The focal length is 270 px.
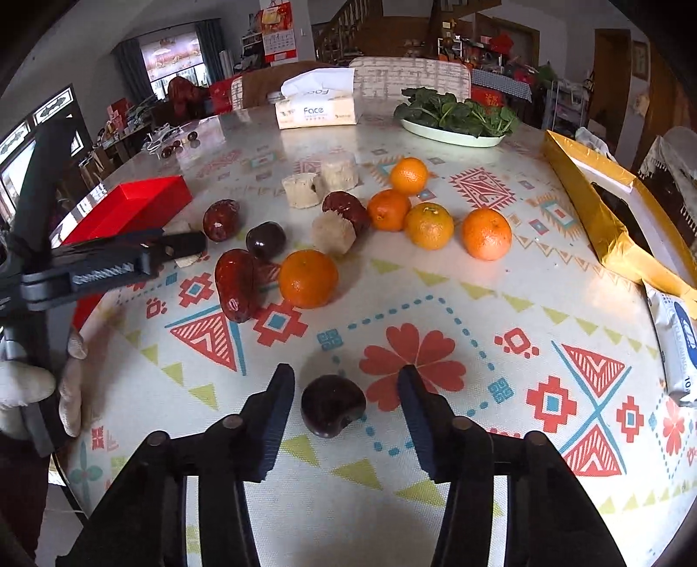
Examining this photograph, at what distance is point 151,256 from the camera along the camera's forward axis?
0.113m

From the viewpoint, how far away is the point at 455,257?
0.175m

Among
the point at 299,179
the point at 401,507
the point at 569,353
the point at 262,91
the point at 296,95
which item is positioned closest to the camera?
the point at 401,507

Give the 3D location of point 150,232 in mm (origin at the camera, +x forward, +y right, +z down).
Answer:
(191, -176, -63)

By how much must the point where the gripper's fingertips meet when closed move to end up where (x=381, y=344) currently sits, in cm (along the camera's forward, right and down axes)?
(1.3, 1.9, -1.3)

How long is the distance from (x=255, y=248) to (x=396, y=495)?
0.170 m

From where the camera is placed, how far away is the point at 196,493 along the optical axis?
0.317 ft

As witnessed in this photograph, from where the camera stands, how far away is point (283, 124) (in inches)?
15.33

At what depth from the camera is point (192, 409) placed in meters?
0.125

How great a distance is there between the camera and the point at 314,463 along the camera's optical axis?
107mm

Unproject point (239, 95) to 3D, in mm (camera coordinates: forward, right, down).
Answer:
(794, -429, -841)

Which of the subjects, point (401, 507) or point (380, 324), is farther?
point (380, 324)

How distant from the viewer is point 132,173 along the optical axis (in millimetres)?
471

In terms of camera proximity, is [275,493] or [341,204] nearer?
[275,493]

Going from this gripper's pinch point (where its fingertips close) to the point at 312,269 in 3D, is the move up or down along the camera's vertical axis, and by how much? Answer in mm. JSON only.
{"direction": "up", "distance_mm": 53}

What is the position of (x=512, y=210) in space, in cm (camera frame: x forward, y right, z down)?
(20.8, 16.0, -8.6)

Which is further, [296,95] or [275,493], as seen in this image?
[296,95]

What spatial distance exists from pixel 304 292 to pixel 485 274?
0.121 metres

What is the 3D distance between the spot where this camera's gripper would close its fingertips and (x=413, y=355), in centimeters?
3.7

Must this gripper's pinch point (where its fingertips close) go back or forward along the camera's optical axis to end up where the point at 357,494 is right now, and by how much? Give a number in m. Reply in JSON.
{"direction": "back", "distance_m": 0.033}

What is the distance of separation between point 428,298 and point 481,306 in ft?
0.112

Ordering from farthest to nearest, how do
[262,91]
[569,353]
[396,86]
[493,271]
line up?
[262,91]
[396,86]
[493,271]
[569,353]

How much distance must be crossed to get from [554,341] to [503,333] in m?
0.039

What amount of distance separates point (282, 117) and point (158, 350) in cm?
42.0

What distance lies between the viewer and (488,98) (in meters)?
1.364

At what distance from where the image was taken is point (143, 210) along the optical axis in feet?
0.707

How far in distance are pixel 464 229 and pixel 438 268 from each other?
3.3 cm
